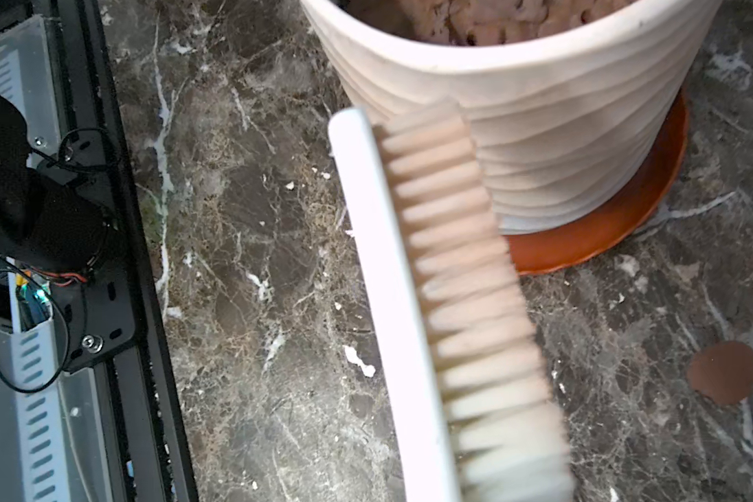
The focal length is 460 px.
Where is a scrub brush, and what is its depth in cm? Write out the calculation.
Pixel: (476, 417)
Edge pixels: (392, 408), (550, 385)
Size in pixels = sqrt((550 - 392)**2 + (408 - 385)**2) = 160 px
Real size ~ 3.0 cm
Distance = focal length * real size / size in pixels = 460 * 3.0 / 160 = 8.6 cm
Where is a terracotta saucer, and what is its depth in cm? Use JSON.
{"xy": [558, 248], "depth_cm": 30.4}
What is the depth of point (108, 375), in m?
0.364
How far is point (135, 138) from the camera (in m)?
0.422
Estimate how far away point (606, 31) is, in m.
0.156
